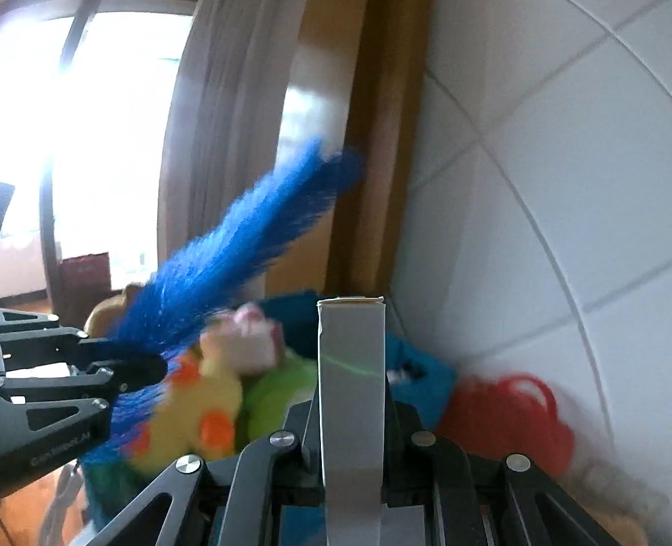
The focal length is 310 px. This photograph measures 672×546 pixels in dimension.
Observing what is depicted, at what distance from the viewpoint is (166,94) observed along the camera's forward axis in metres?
1.117

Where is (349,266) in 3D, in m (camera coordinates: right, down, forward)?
(0.034, -0.016, 0.754)

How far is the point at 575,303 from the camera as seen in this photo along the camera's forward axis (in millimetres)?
439

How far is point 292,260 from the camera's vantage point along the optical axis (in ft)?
2.799

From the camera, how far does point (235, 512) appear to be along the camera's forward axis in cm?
4.9

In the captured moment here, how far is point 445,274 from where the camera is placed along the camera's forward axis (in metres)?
0.662

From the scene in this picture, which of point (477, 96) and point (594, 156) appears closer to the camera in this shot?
point (594, 156)

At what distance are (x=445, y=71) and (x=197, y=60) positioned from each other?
96.3cm

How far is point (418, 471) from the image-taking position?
0.068 metres

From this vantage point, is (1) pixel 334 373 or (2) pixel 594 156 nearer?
(1) pixel 334 373

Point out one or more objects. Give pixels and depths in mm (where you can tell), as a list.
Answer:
- curtain [218, 129]: 1158 mm
- tan plush [627, 533]
- thin box [351, 355]: 73 mm
- bin [429, 381]: 441 mm

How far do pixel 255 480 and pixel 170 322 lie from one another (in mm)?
135

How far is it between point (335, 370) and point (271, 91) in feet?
4.493

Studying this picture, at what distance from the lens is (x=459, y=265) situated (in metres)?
0.633

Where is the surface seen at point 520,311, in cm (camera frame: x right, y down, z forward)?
(36.5, 7.1, 53.0)

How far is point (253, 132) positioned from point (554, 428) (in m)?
1.474

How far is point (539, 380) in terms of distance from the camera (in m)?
0.456

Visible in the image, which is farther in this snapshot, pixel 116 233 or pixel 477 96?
pixel 116 233
